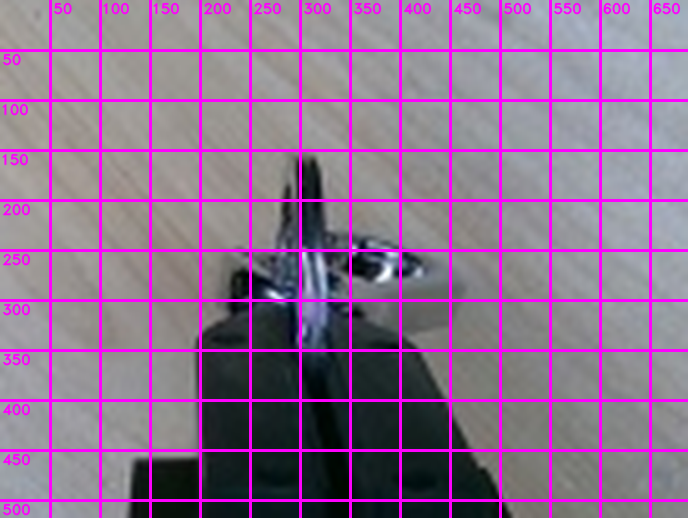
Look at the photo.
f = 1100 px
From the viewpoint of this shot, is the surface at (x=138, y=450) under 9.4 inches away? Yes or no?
Yes.
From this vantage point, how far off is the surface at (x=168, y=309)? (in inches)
6.6
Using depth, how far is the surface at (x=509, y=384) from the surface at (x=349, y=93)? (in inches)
2.0
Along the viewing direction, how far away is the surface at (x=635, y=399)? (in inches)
6.7
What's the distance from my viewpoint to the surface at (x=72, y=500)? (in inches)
6.5
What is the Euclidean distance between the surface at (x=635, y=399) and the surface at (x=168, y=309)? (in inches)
2.9
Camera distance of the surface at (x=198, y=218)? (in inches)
6.7
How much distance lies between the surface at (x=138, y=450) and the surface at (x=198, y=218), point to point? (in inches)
1.5
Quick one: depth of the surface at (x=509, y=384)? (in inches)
6.7
